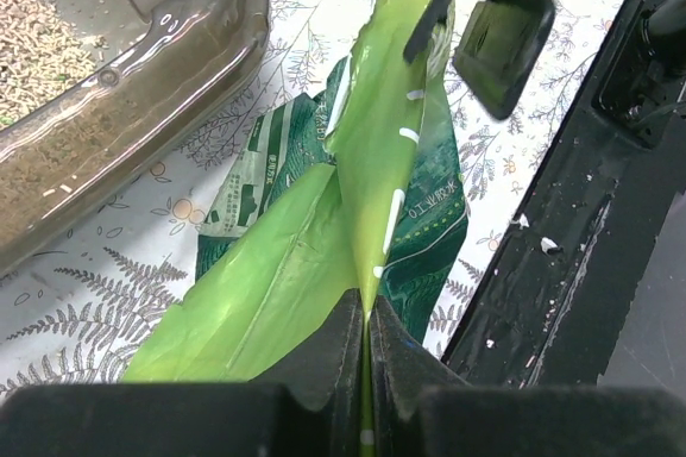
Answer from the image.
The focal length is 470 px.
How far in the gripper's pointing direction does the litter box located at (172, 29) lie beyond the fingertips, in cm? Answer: roughly 13.1 centimeters
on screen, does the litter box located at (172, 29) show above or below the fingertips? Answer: above
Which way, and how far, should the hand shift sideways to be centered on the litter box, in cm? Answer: left 9.1 centimeters
